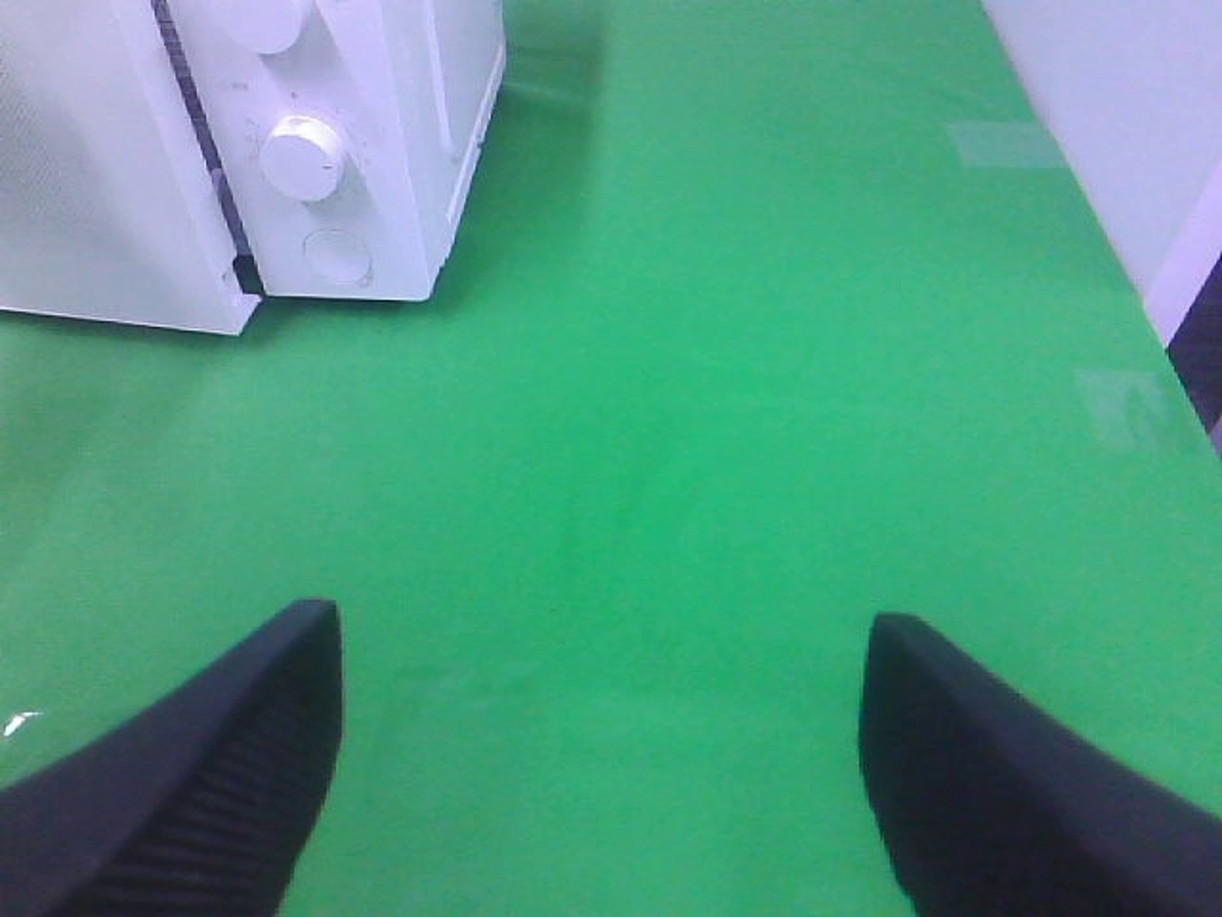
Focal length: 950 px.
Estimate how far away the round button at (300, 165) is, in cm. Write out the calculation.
Actual size ≈ 3.9 cm
Opposite edges: (280, 192), (329, 126)
Apparent size = sqrt((329 - 280)^2 + (192 - 126)^2) = 82 px
Depth = focal length * actual size / apparent size = 950 * 3.9 / 82 = 45.2 cm
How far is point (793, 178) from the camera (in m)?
0.631
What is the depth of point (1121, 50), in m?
0.575
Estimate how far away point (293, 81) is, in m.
0.427
